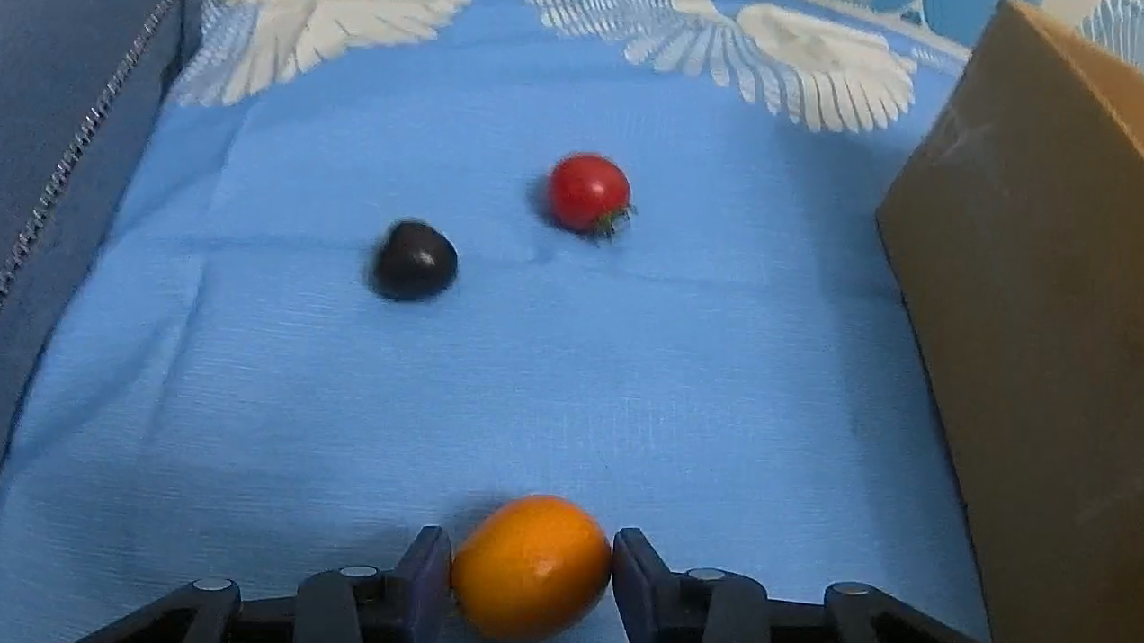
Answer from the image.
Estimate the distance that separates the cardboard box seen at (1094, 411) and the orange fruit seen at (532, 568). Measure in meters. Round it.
It comes to 0.18 m.

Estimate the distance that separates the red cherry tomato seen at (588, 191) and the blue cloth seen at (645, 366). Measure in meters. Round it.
It comes to 0.07 m.

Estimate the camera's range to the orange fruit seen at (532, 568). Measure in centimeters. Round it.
It's roughly 14 cm from the lens.

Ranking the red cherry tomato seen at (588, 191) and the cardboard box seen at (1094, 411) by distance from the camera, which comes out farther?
That's the red cherry tomato.

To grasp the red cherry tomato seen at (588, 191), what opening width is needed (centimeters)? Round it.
Around 3 cm, I'd say.

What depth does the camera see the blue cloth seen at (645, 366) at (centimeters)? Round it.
Somewhere near 23 cm.

